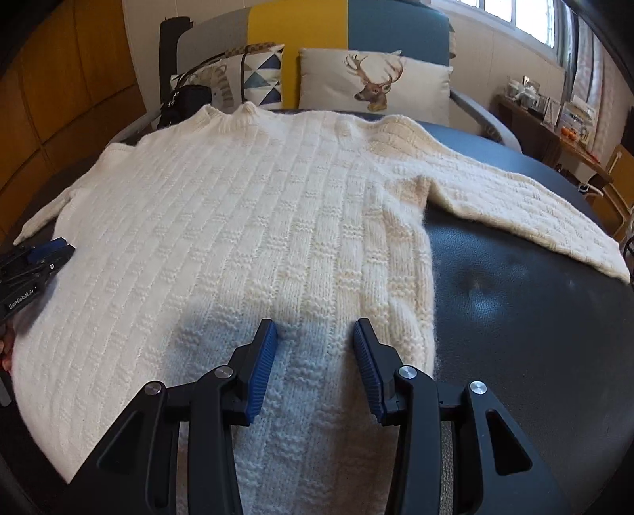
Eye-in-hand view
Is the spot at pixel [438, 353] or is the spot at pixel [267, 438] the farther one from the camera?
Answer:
The spot at pixel [438, 353] is further away.
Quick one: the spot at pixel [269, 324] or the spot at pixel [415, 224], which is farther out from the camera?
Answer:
The spot at pixel [415, 224] is further away.
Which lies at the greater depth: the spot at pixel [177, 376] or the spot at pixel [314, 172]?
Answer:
The spot at pixel [314, 172], it's more distant.
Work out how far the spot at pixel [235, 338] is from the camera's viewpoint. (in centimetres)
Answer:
Its depth is about 12.5 cm.
